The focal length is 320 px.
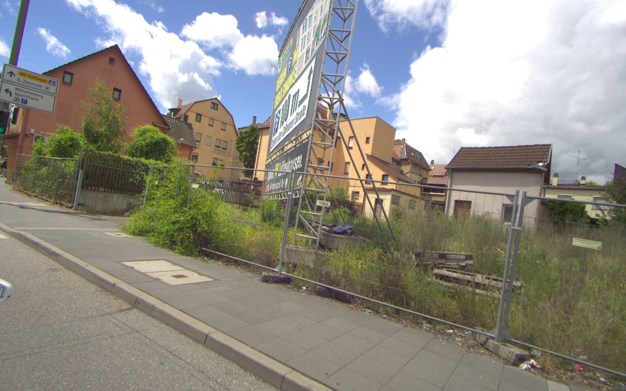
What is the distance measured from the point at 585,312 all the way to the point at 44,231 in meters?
10.7

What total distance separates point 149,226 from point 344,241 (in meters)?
4.65

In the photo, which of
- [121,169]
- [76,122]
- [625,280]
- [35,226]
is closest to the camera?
[625,280]

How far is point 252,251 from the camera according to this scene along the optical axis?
21.7ft

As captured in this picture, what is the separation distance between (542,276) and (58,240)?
9.83 m

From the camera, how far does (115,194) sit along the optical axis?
13.7 meters

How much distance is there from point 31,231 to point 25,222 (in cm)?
156

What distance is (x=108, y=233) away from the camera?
851 cm

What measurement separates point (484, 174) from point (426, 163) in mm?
47866

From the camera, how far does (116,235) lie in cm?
848

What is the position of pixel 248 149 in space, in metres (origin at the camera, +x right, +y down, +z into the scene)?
(-10.02, -8.05, 48.73)

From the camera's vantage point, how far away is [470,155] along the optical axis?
64.6ft

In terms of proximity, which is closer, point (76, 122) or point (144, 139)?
point (144, 139)

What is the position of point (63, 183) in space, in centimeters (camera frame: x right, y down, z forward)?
(-1076, -84, 1381)

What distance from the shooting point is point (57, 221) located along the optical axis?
960 cm

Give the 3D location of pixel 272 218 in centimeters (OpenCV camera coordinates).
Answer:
(-116, 38, 884)

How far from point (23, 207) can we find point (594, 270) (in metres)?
17.3

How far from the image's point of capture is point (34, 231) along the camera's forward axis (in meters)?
7.44

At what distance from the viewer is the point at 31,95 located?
39.7ft

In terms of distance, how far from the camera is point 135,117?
85.9 ft

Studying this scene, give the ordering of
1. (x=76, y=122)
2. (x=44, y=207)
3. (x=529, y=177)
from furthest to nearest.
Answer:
(x=76, y=122)
(x=529, y=177)
(x=44, y=207)

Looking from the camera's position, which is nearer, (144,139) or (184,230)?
(184,230)

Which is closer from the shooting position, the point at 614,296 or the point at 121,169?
the point at 614,296
